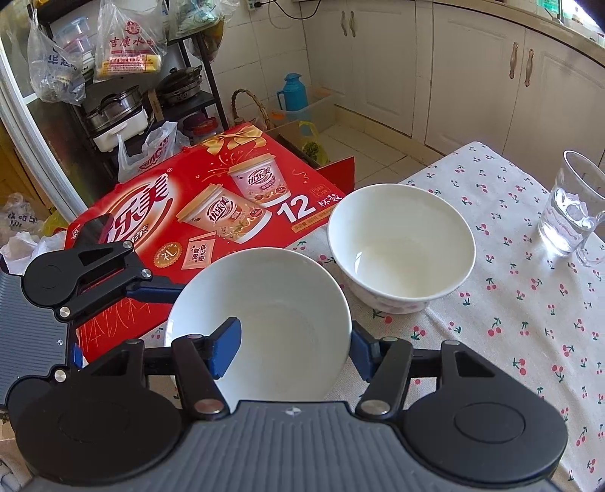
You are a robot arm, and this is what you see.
what depth is the point at <157, 208> at
Use cm. Use a full sentence. Seen from the camera, the point at <157, 208> lies at a depth of 38.9 centimetres.
need distance the point at <157, 208> to the point at <481, 111>
Use cm. Use a full sentence. A straight line from the point at <157, 208> to the point at <481, 111> would be 111.1 centimetres long.
Find the depth of the point at <156, 235>. Use cm. Use a full sentence. The z-distance from the camera to the point at <156, 235> is 35.2 centimetres.
